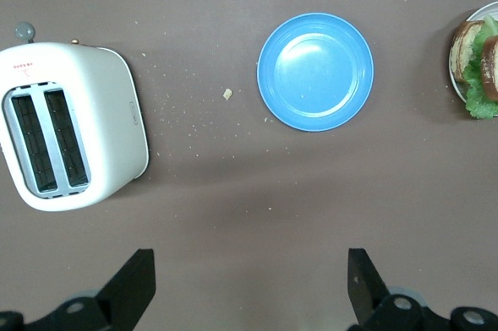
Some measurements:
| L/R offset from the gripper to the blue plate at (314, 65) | Right by 82 mm. |
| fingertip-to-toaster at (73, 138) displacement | Left by 257 mm, up by 29 mm and forward by 275 mm. |
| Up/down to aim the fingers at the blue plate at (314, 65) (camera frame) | Up. |
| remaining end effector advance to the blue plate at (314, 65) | 418 mm. |
